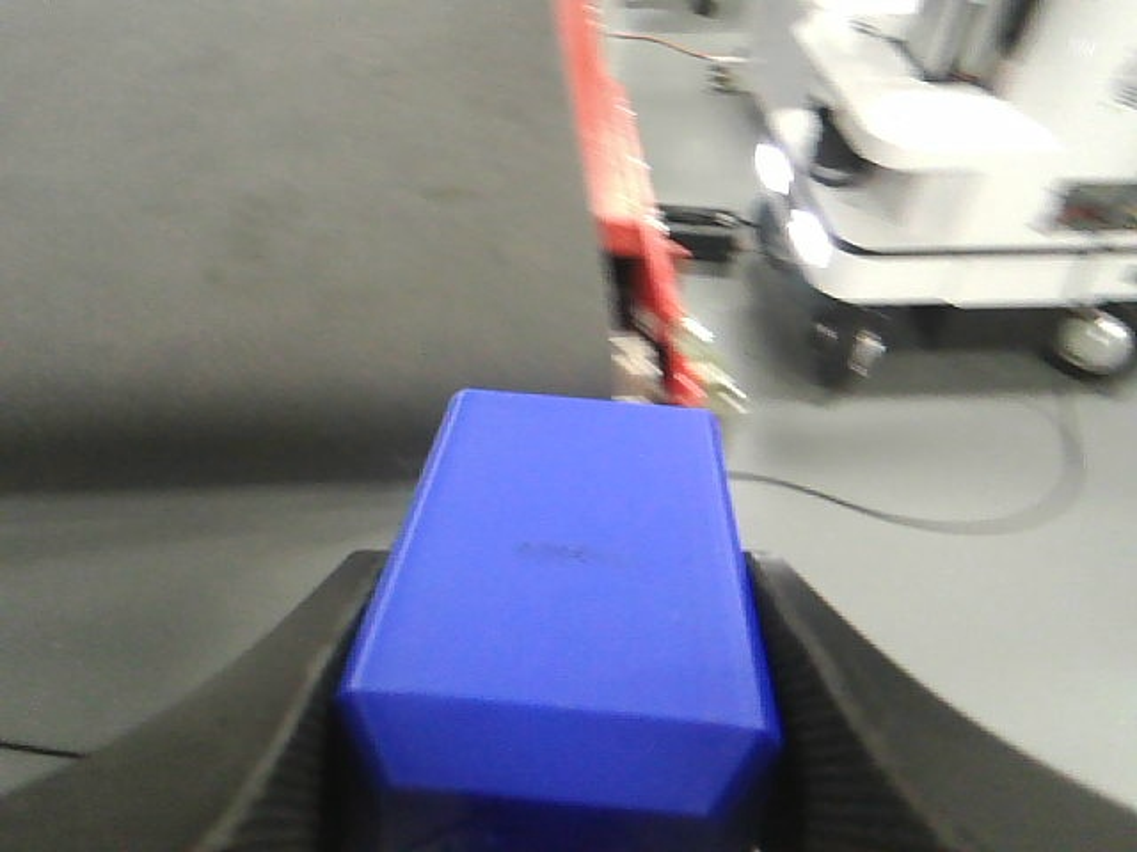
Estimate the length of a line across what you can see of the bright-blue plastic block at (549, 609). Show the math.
Physical span ≈ 4.2 cm
Opposite edges: (375, 595), (757, 626)
Span in the image = sqrt((757 - 375)^2 + (626 - 595)^2) = 383 px
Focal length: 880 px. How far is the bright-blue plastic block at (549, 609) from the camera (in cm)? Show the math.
Depth = focal length * physical span / span in the image = 880 * 4.2 / 383 = 9.7 cm
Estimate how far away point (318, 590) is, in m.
0.104
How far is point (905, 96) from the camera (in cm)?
138.6
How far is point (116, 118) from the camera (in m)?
0.634
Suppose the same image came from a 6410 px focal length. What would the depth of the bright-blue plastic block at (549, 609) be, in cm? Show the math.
Depth = focal length * physical span / span in the image = 6410 * 4.2 / 383 = 70.3 cm
